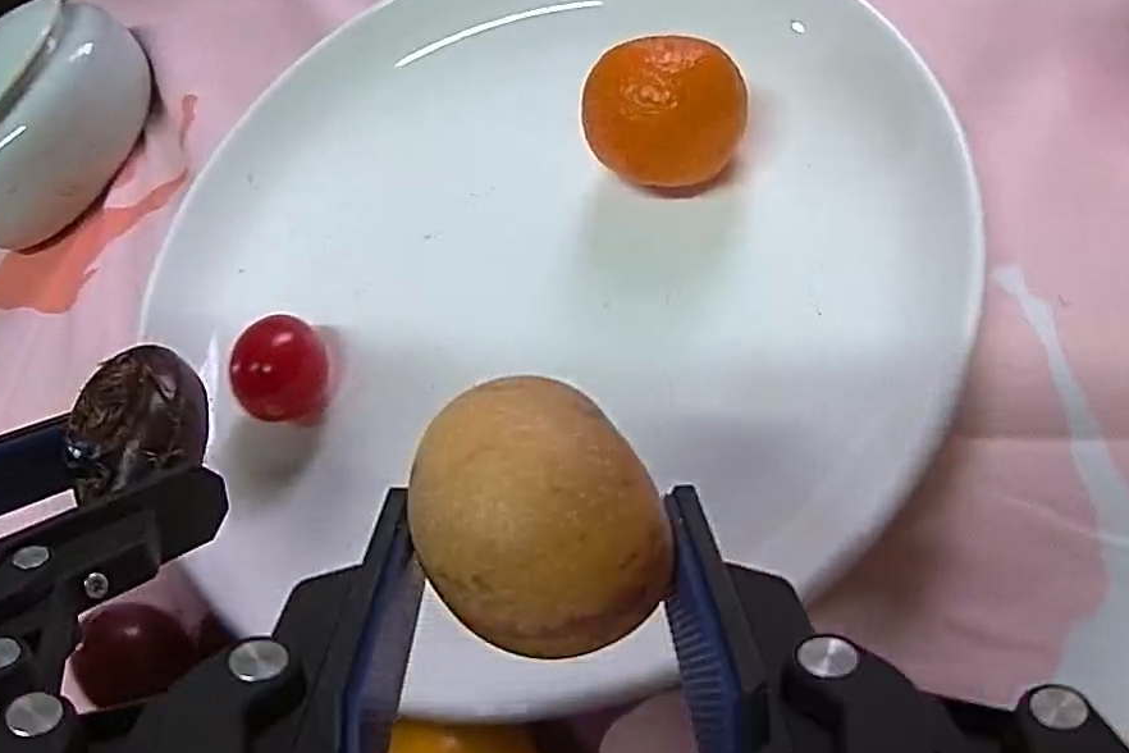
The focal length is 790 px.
Question: Say someone nudges the white oval plate located at (773, 333) straight away from the middle of the picture. Would it slide right or left?
Answer: Right.

Question: For the part of the white oval plate located at (773, 333) to be deleted by the crop, which half of the frame should be trimmed off, left or right?
Answer: Right.

